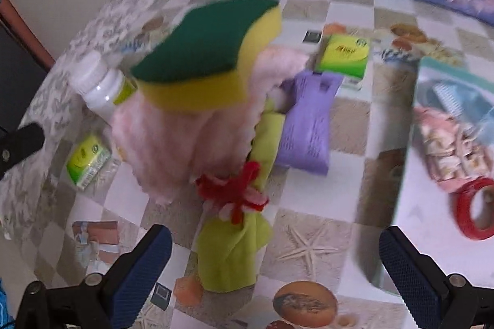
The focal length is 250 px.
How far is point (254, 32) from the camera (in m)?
0.138
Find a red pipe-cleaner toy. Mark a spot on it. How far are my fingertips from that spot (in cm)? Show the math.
Where the fingertips would meet: at (274, 222), depth ≈ 12.9 cm
Red pipe-cleaner toy: at (233, 191), depth ≈ 18.1 cm
Ahead = object depth - fingertip depth = 18.1 - 12.9 = 5.2 cm
Right of the fingertips ≈ -3.0 cm
Down from the fingertips ≈ -0.9 cm
Total distance = √(ahead² + right² + down²) = √(5.2² + (-3.0)² + (-0.9)²) = 6.1 cm
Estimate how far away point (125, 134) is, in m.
0.152
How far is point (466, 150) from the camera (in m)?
0.168
